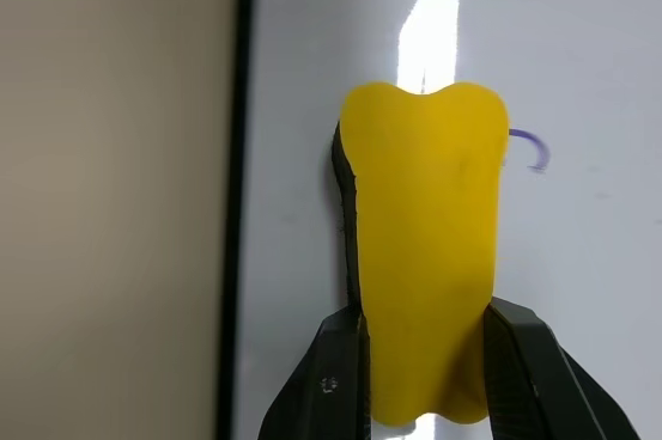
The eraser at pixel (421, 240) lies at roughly 3.5 in from the camera.
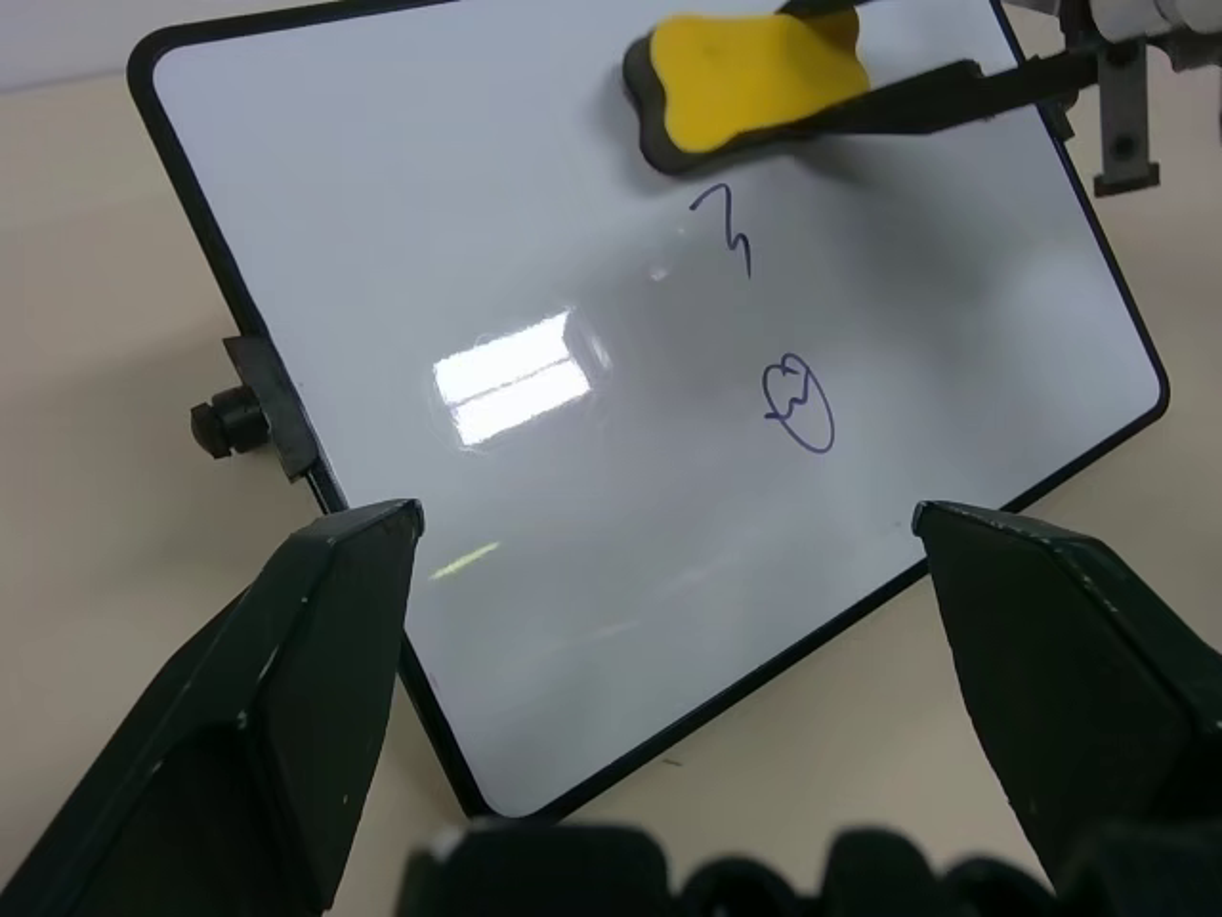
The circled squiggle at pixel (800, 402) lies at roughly 8.3 in from the camera.
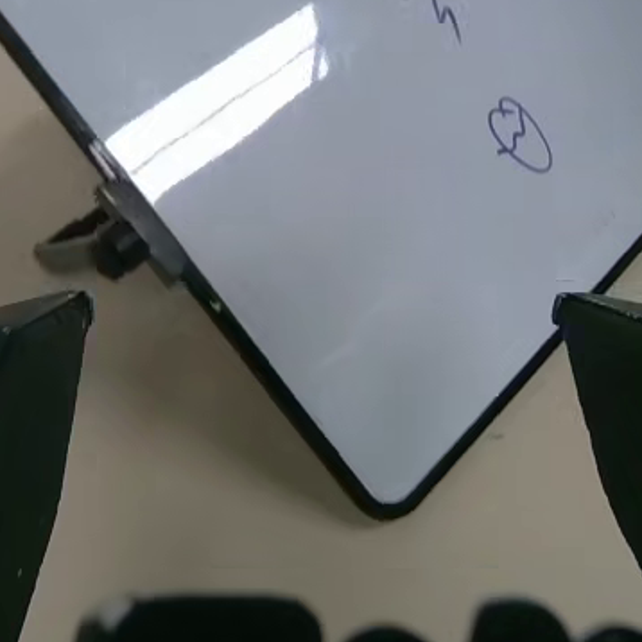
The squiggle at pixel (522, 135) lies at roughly 9.6 in from the camera.
